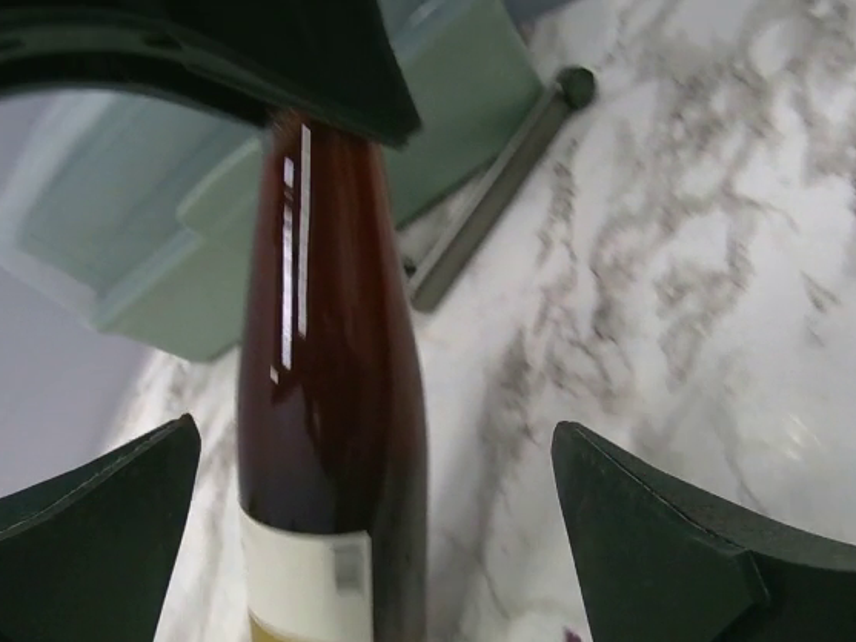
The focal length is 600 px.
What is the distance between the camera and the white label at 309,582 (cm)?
That's 21.2 cm.
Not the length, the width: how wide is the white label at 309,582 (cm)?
My estimate is 4.8 cm.
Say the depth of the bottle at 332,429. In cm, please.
Looks like 20.0 cm.
